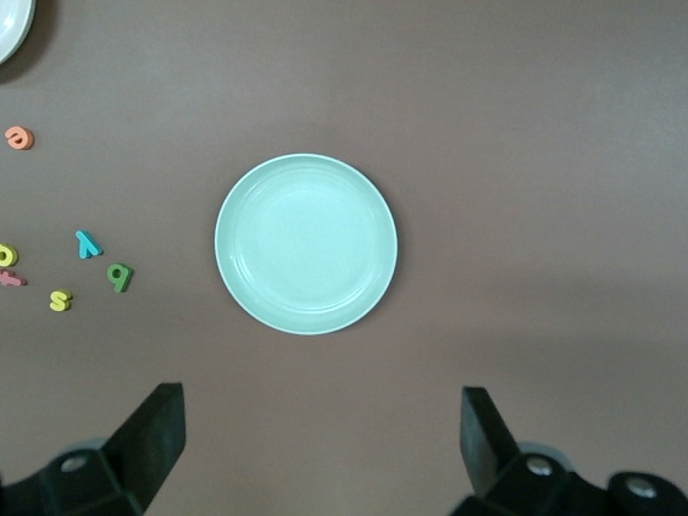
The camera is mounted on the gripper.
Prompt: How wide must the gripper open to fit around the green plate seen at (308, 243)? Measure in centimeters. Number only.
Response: 20.0

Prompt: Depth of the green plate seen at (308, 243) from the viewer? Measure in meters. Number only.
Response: 0.530

